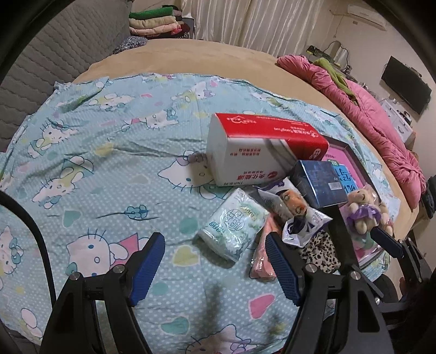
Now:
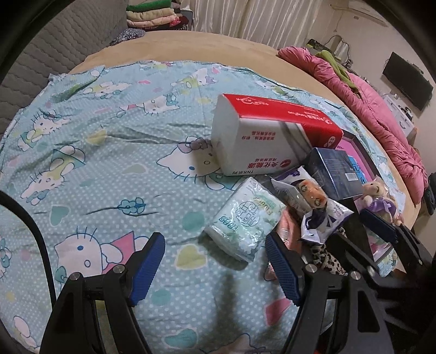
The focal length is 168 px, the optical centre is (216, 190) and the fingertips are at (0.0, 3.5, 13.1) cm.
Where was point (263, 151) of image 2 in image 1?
[250, 165]
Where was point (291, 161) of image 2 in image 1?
[277, 173]
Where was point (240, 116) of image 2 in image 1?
[228, 136]
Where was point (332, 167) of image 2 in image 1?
[314, 178]
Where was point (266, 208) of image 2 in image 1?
[251, 215]
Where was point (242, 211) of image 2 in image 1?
[229, 217]
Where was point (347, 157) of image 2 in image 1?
[332, 168]
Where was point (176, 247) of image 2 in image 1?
[173, 247]
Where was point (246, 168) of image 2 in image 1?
[235, 180]
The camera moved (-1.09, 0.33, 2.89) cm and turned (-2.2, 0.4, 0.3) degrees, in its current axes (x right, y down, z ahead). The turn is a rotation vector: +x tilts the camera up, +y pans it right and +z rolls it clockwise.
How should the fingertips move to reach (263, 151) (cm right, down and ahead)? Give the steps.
In image 1: (250, 165)
Lens distortion: too large to triangulate
Estimated depth ≈ 17.9 cm
Right of the camera ≈ 5.2 cm
Down from the camera ≈ -4.3 cm
From the fingertips = (right, down, depth) - fingertips = (5.2, -4.3, 17.9) - (0.0, 3.5, 13.1) = (5.2, -7.8, 4.8) cm
Would closing now pinch that exact spot? no
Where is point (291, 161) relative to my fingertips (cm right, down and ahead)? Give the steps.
In image 1: (277, 173)
Lens distortion: too large to triangulate
Estimated depth ≈ 20.3 cm
Right of the camera ≈ 9.8 cm
Down from the camera ≈ -3.8 cm
From the fingertips = (right, down, depth) - fingertips = (9.8, -3.8, 20.3) - (0.0, 3.5, 13.1) = (9.8, -7.3, 7.2) cm
Would closing now pinch that exact spot? no
